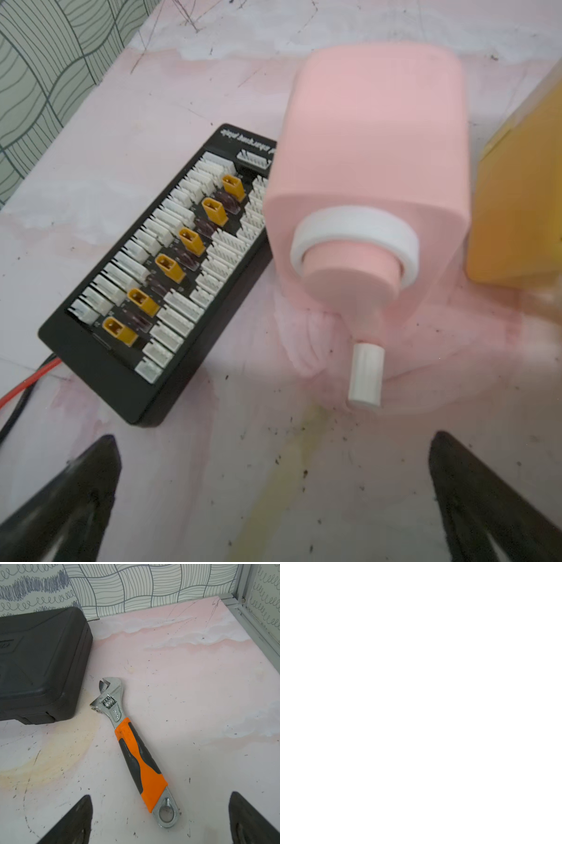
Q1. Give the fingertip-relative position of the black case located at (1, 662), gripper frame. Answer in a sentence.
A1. For the tool tip to get to the black case located at (1, 662), move it 0.204 m to the left, 0.043 m up and 0.150 m forward.

